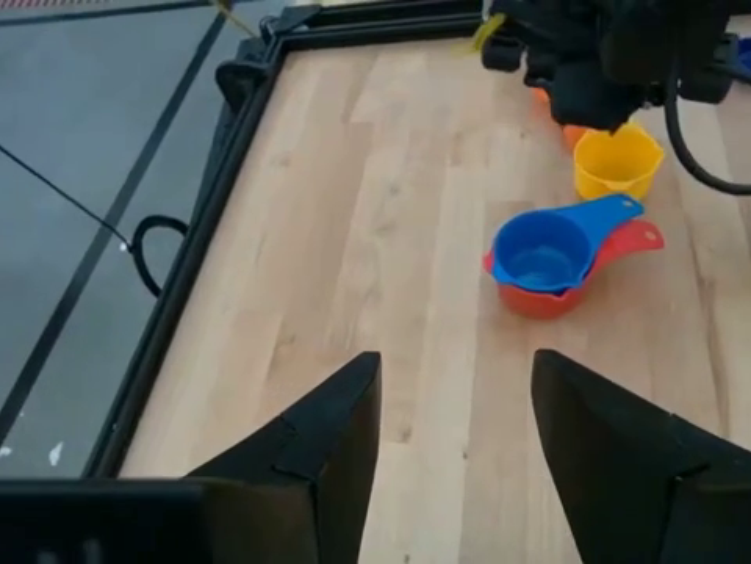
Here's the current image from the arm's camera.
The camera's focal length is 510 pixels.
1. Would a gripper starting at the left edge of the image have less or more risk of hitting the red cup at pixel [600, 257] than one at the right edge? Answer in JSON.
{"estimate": "less"}
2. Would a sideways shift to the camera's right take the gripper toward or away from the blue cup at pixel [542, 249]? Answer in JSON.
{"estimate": "toward"}
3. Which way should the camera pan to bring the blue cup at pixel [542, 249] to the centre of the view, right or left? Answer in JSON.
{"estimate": "right"}
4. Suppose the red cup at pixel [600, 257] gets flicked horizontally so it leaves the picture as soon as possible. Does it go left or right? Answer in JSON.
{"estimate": "right"}
